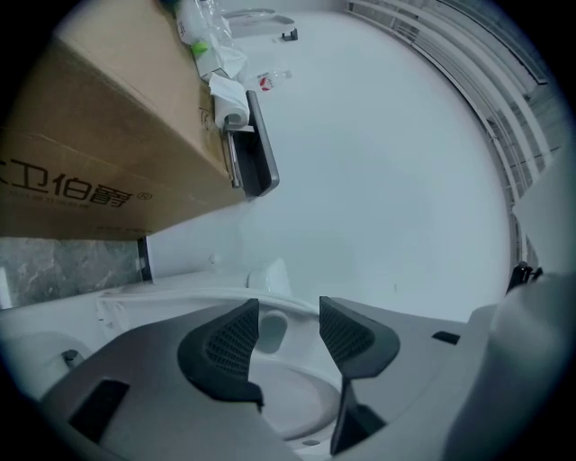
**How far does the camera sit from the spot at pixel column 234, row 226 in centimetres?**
39.7

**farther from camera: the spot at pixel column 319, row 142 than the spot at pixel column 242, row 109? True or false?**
True.

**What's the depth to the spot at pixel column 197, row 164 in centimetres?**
17.9

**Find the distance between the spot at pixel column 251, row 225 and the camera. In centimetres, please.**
39.5

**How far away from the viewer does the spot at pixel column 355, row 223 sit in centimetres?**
38.3

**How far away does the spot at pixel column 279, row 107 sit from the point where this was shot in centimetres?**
42.3

